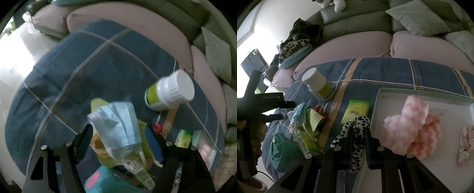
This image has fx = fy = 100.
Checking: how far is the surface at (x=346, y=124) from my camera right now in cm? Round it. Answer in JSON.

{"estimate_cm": 13}

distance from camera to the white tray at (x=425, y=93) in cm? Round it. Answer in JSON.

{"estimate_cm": 16}

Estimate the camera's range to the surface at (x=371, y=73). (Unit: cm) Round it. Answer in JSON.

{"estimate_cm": 28}

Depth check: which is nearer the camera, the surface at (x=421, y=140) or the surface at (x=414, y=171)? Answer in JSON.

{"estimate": "surface at (x=414, y=171)"}

